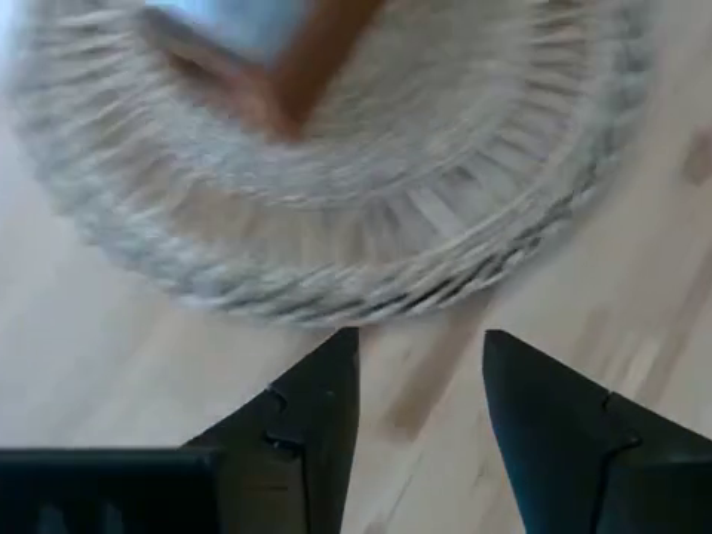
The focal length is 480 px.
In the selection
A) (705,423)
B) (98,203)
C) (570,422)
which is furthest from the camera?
(98,203)

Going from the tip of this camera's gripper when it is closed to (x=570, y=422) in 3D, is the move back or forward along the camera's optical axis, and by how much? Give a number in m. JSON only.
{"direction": "back", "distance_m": 0.043}

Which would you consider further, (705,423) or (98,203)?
(98,203)

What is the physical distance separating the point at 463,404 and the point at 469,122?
0.519 feet

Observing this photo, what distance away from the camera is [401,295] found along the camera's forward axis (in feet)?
0.850

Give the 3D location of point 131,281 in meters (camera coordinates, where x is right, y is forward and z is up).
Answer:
(-0.127, 0.281, -0.008)

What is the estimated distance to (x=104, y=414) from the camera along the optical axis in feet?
0.878

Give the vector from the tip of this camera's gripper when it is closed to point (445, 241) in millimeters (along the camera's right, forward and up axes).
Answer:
(33, 154, 34)

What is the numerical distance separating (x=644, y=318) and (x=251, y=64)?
0.244 m

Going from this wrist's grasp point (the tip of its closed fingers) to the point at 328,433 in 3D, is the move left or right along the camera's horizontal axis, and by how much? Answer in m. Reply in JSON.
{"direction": "left", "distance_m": 0.021}

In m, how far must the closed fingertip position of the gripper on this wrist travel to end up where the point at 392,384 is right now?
0.152

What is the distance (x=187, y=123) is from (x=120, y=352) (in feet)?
0.450

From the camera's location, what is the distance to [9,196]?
0.298 meters

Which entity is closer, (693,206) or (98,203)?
(693,206)

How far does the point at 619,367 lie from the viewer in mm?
244

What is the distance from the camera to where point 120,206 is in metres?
0.287

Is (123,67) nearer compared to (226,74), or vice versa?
(226,74)

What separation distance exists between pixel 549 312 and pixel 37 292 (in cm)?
28.9

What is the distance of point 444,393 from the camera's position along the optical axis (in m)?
0.251

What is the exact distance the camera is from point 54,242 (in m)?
0.290

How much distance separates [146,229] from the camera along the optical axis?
0.928ft

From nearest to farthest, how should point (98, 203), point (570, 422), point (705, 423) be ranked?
point (570, 422) → point (705, 423) → point (98, 203)

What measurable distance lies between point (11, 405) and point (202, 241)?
138 millimetres

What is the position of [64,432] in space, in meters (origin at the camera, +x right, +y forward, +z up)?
(-0.158, 0.268, -0.090)

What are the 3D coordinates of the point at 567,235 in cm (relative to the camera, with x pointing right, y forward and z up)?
(11.8, 25.9, 1.8)

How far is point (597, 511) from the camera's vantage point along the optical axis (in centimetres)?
6.0

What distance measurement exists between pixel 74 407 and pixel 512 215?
262 millimetres
